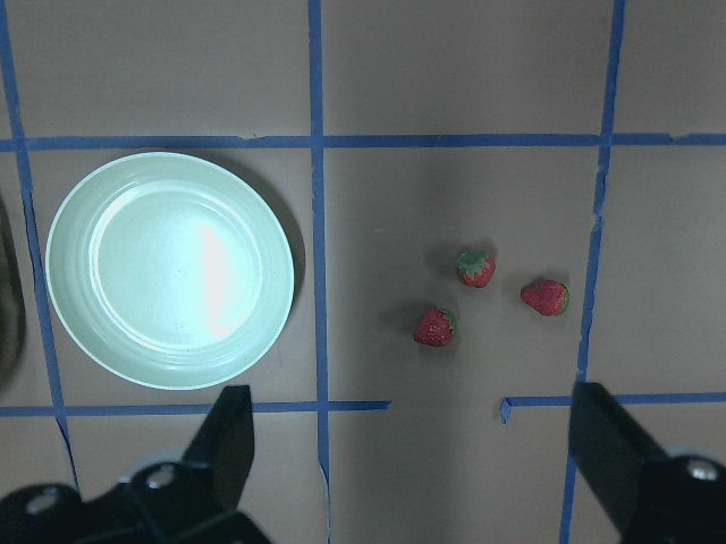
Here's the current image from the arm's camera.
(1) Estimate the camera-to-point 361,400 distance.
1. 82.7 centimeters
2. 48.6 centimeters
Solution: 2. 48.6 centimeters
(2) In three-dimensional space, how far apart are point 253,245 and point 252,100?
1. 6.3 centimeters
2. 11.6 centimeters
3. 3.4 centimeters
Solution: 2. 11.6 centimeters
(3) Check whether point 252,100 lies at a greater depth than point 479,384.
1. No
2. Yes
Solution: 1. No
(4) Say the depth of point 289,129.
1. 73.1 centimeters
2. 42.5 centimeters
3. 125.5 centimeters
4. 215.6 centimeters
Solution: 2. 42.5 centimeters
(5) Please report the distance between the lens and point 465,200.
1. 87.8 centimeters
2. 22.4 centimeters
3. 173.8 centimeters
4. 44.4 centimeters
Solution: 4. 44.4 centimeters
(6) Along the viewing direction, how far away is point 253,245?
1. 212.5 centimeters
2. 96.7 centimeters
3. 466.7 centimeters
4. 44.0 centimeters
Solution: 4. 44.0 centimeters
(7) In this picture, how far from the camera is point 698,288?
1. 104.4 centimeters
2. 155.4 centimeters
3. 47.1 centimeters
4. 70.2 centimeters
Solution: 3. 47.1 centimeters
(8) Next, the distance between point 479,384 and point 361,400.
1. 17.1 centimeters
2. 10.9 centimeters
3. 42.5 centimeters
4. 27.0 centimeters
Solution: 2. 10.9 centimeters
